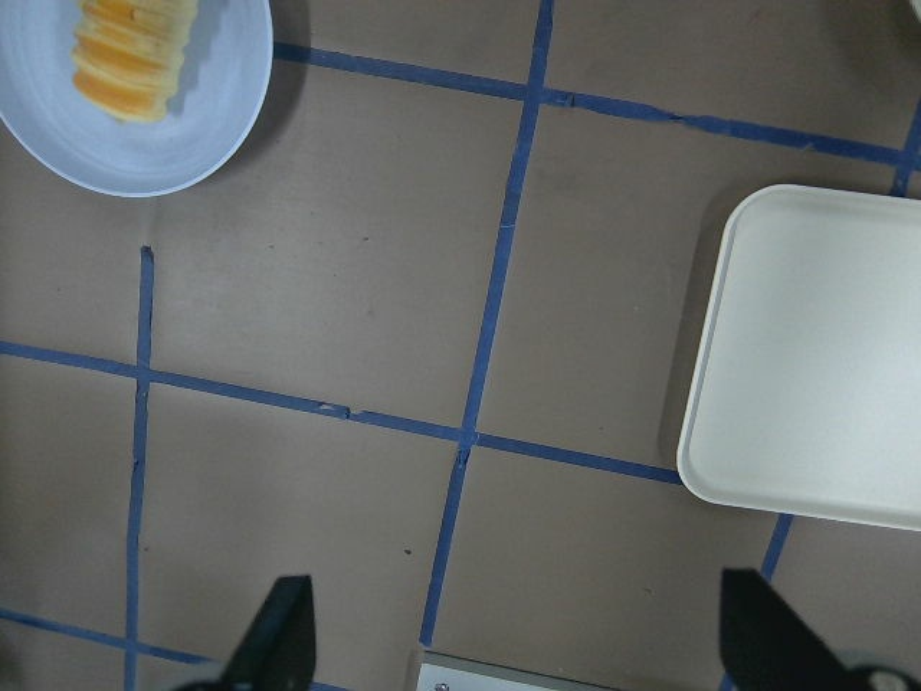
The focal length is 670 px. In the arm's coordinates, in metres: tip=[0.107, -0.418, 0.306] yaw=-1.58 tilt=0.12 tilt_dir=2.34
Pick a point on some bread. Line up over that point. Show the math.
Bread: at (130, 58)
Going straight down, the gripper lands at: (520, 339)
Offset right in the picture ~ -0.229 m
Offset up in the picture ~ 0.184 m
Picture right, in the arm's axes = (cos(yaw), sin(yaw)) = (cos(-1.58), sin(-1.58)) = (-0.009, -1.000)
Picture up, in the arm's axes = (-sin(yaw), cos(yaw)) = (1.000, -0.009)
Move = offset right * picture right + offset up * picture up = -0.229 * (-0.009, -1.000) + 0.184 * (1.000, -0.009) = (0.186, 0.227) m
New position = tip + move = (0.107, -0.418) + (0.186, 0.227) = (0.293, -0.191) m
Distance to move = sqrt(0.186**2 + 0.227**2) = 0.293 m
Lined up already (within 0.02 m)? 0.293 >= 0.02, so no
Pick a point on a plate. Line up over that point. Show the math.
Plate: at (803, 411)
Going straight down, the gripper lands at: (520, 339)
Offset right in the picture ~ 0.193 m
Offset up in the picture ~ -0.052 m
Picture right, in the arm's axes = (cos(yaw), sin(yaw)) = (cos(-1.58), sin(-1.58)) = (-0.009, -1.000)
Picture up, in the arm's axes = (-sin(yaw), cos(yaw)) = (1.000, -0.009)
Move = offset right * picture right + offset up * picture up = 0.193 * (-0.009, -1.000) + (-0.052) * (1.000, -0.009) = (-0.054, -0.193) m
New position = tip + move = (0.107, -0.418) + (-0.054, -0.193) = (0.053, -0.611) m
Distance to move = sqrt((-0.054)**2 + (-0.193)**2) = 0.200 m
Lined up already (within 0.02 m)? 0.200 >= 0.02, so no
